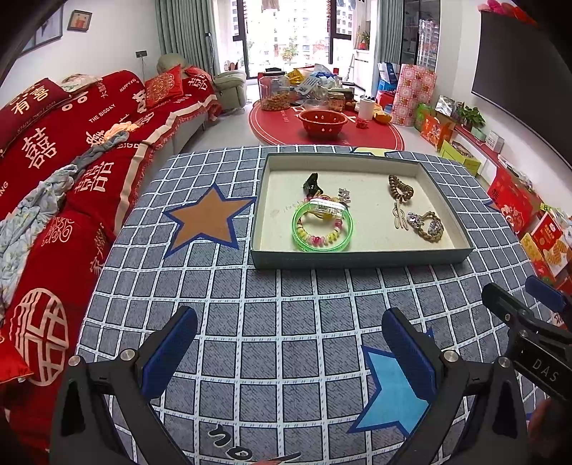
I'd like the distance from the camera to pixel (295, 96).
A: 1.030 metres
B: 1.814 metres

A

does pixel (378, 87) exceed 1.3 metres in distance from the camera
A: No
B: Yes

B

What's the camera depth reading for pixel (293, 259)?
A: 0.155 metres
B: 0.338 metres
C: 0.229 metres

C

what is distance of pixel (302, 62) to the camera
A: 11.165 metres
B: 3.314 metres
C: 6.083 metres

B

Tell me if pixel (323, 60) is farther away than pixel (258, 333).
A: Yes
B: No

A

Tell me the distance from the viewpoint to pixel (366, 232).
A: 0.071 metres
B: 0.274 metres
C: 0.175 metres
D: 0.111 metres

B

